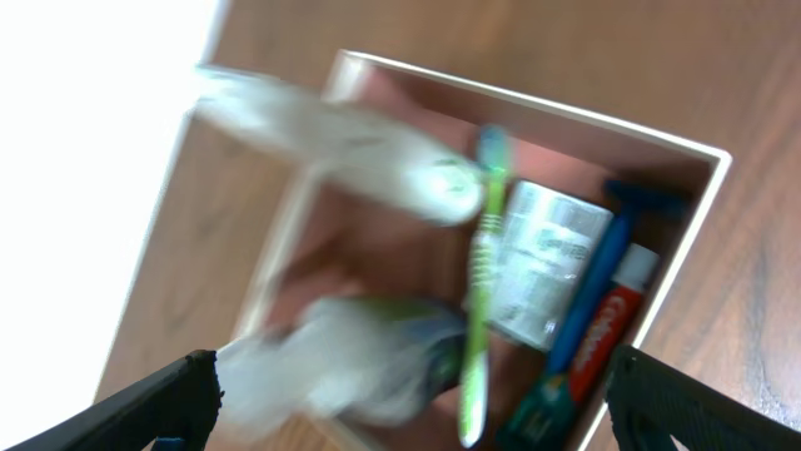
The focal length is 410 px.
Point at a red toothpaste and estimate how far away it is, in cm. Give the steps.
Location: (618, 306)
Opposite edges: (573, 399), (645, 249)
Apparent size = sqrt((645 - 573)^2 + (399 - 249)^2) = 166 px
Actual size: about 9.0 cm
Distance = focal length * actual size / apparent size = 410 * 9.0 / 166 = 22.2 cm
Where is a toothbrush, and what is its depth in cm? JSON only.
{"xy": [493, 157], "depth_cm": 25.0}
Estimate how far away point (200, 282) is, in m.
0.422
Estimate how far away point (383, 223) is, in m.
0.313
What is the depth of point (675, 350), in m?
0.217
